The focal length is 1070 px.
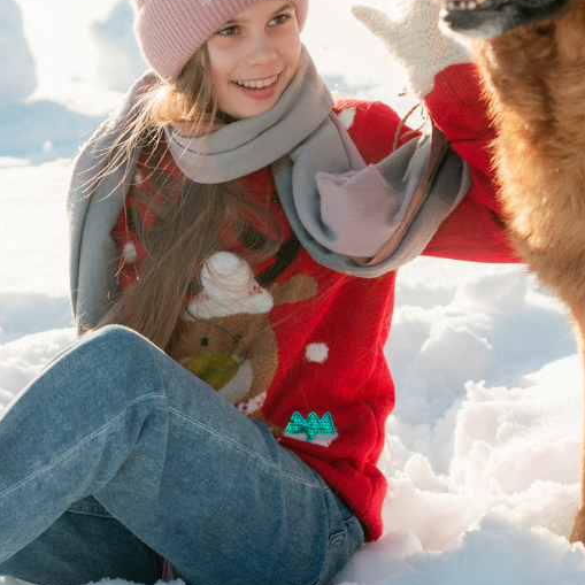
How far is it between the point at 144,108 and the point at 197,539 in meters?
0.94

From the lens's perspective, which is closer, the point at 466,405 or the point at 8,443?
the point at 8,443

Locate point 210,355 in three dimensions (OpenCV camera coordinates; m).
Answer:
(-0.18, 0.14, 2.41)

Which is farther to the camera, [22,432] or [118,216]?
[118,216]

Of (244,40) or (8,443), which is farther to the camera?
(244,40)

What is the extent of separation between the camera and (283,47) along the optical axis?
7.60 ft

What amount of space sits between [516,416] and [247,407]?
97cm

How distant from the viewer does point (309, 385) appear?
240 cm

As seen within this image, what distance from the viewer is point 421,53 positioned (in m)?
2.35

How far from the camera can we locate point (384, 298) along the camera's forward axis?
2.49 m

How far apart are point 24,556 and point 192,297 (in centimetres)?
62

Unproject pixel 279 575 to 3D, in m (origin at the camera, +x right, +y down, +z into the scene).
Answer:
(-0.02, 0.56, 2.21)

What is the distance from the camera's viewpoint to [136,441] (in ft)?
6.68

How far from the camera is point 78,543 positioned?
2.32m

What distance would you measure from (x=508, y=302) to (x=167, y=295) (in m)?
1.80

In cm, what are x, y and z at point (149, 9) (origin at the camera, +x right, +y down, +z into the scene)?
(-31, -62, 232)

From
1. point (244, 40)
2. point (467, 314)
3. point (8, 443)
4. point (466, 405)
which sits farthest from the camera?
point (467, 314)

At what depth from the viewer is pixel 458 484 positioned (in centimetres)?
280

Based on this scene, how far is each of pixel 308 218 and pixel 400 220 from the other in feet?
0.63

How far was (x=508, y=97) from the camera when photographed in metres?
2.19

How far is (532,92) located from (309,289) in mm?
651

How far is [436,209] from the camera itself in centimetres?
237

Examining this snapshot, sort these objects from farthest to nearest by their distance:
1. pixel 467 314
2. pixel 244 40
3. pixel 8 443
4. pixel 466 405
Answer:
1. pixel 467 314
2. pixel 466 405
3. pixel 244 40
4. pixel 8 443
